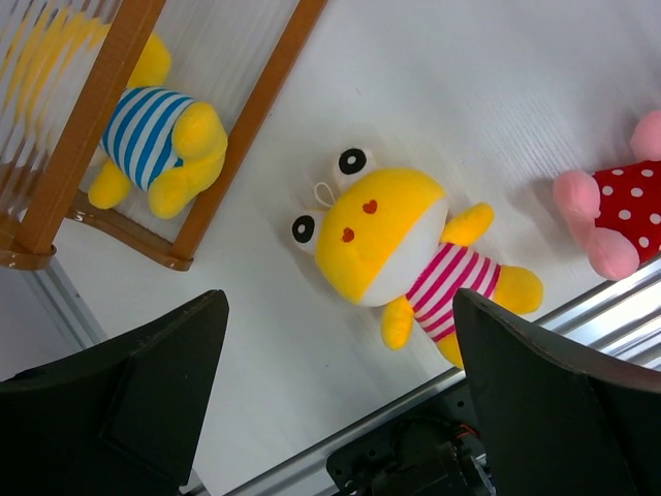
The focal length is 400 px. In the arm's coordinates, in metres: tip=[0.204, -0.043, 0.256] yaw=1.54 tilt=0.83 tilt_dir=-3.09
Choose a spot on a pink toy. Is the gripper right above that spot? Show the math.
Pink toy: at (609, 207)
Where the gripper would land: (359, 263)
Gap right in the picture ≈ 0.204 m
Gap up in the picture ≈ 0.045 m
Picture right, in the arm's axes = (cos(yaw), sin(yaw)) = (cos(1.54), sin(1.54)) = (0.031, 1.000)
Picture up, in the arm's axes = (-sin(yaw), cos(yaw)) = (-1.000, 0.031)
Move = gap right × picture right + gap up × picture up = 0.204 × (0.031, 1.000) + 0.045 × (-1.000, 0.031) = (-0.039, 0.205) m
New position = tip + move = (0.204, -0.043) + (-0.039, 0.205) = (0.165, 0.162) m
Length of the move = √((-0.039)² + 0.205²) = 0.209 m
Lined up (within 0.02 m)? 0.209 ≥ 0.02, so no
